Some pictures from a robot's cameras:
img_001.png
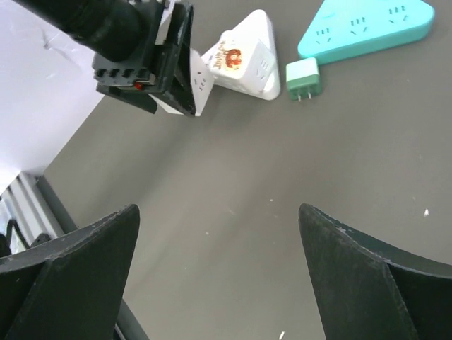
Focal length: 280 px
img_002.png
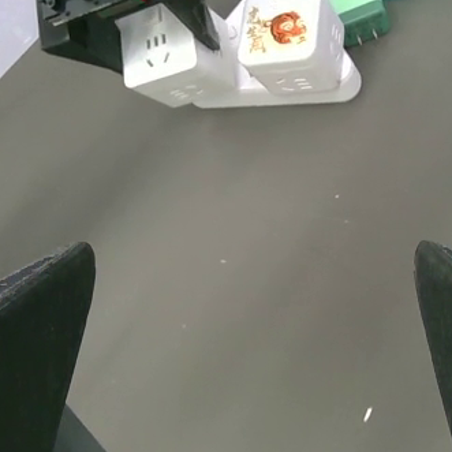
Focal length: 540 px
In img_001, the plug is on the right.
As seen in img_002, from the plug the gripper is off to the left.
